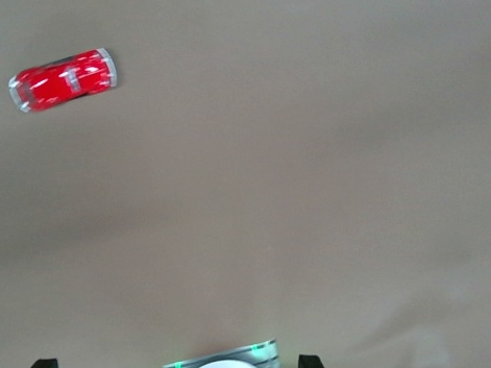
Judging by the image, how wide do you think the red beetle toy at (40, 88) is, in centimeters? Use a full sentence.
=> Side to side, the width of the red beetle toy at (40, 88) is about 4.3 centimeters.
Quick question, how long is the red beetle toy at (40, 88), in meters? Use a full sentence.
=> From one end to the other, the red beetle toy at (40, 88) is roughly 0.127 meters.
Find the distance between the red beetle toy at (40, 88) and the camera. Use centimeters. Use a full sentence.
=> The red beetle toy at (40, 88) appears at a camera distance of 44.9 centimeters.
